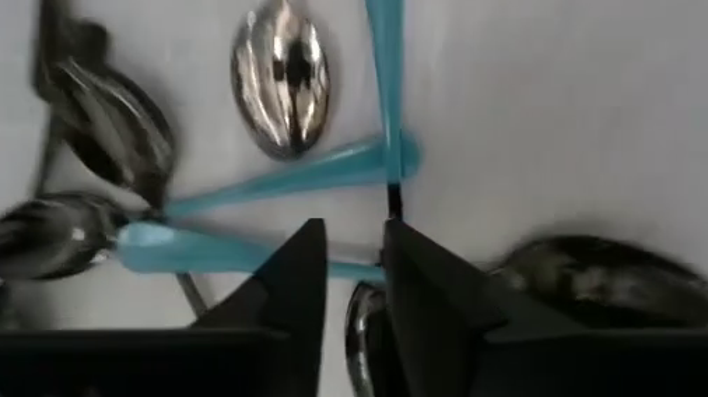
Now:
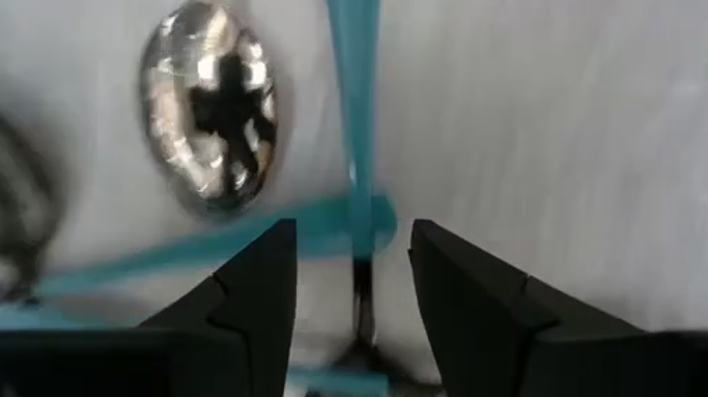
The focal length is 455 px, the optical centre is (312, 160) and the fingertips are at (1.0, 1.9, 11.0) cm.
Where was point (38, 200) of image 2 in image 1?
[166, 146]
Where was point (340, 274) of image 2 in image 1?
[378, 195]
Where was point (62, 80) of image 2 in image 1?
[177, 60]
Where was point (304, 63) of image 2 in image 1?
[349, 39]
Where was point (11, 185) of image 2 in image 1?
[148, 141]
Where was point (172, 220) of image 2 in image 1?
[256, 159]
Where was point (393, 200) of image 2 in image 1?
[421, 139]
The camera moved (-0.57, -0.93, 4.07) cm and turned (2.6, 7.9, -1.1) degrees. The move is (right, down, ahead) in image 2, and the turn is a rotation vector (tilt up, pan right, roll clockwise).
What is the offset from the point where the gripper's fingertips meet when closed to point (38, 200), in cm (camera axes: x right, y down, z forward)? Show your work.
In image 1: (166, 146)
Lens distortion: small
Corrected for the turn = (166, 146) rotated by (-2.6, -7.9, 1.1) degrees = (93, 163)
Parallax in x = 93 - 38 = 55 px
Pixels from centre = 93 - 312 = -219 px
Depth = (focal length * move right - pixels from centre * move ahead) / parallax = (455 * (-0.57) - (-219) * 4.07) / 55 = (-259.35 - (-891.33)) / 55 = 631.98 / 55 = 11.5 cm
Right of the camera = (x - centre x) * depth / focal length = (38 - 312) * 11.5 / 455 = -6.9 cm
Down from the camera = (y - centre y) * depth / focal length = (200 - 160) * 11.5 / 455 = 1.0 cm
From the fingertips = (right, down, depth) - fingertips = (-6.9, 1.0, 11.5) - (1.0, 1.9, 11.0) = (-7.9, -0.9, 0.5) cm
If I closed now, would that point be between the fingertips? no
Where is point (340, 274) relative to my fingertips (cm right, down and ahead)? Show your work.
In image 1: (378, 195)
Lens distortion: small
Corrected for the turn = (378, 195) rotated by (-2.6, -7.9, 1.1) degrees = (314, 216)
Parallax in y = 216 - 274 = -58 px
Pixels from centre = 216 - 160 = 56 px
Depth = (focal length * move down - pixels from centre * move ahead) / parallax = (455 * (-0.93) - 56 * 4.07) / (-58) = (-423.15 - 227.92) / (-58) = -651.07 / (-58) = 11.2 cm
Right of the camera = (x - centre x) * depth / focal length = (340 - 312) * 11.2 / 455 = 0.7 cm
Down from the camera = (y - centre y) * depth / focal length = (274 - 160) * 11.2 / 455 = 2.8 cm
From the fingertips = (right, down, depth) - fingertips = (0.7, 2.8, 11.2) - (1.0, 1.9, 11.0) = (-0.3, 0.9, 0.2) cm
If I closed now, would that point be between the fingertips? yes
